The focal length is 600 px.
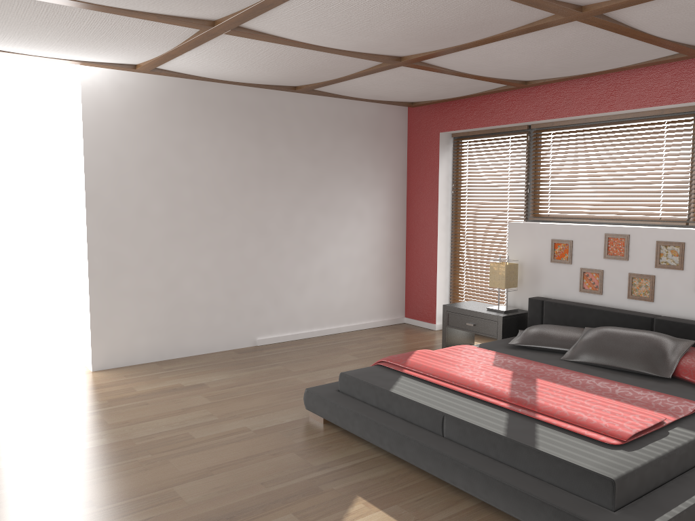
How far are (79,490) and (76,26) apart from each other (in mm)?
2431

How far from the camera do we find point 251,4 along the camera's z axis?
119 inches

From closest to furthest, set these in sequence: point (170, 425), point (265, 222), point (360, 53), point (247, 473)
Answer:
point (247, 473)
point (170, 425)
point (360, 53)
point (265, 222)

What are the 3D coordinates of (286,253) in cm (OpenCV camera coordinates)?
(-60, -7, 588)

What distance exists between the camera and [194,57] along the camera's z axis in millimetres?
4088

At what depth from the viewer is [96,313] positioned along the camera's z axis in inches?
192

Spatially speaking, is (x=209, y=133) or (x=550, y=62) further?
(x=209, y=133)

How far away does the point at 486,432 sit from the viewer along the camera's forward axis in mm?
2865

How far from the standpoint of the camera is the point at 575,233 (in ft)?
16.3

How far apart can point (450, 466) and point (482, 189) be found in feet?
12.4

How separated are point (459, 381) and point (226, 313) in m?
2.73

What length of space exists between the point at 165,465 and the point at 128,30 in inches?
95.2

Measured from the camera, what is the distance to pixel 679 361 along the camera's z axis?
3.72m

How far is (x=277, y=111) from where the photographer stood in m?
5.69

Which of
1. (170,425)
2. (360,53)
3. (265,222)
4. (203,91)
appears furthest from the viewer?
(265,222)

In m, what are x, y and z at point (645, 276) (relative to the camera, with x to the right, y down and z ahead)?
(2.24, 0.12, 4.52)

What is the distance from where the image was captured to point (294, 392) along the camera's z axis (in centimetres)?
438

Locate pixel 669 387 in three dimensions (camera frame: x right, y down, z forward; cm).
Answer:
(190, 74, 354)

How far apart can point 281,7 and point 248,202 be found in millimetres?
2711

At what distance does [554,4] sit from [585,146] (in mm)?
2455

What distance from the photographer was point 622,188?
4.92 meters

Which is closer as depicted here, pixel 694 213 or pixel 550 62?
pixel 550 62

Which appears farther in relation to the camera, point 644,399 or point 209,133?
point 209,133
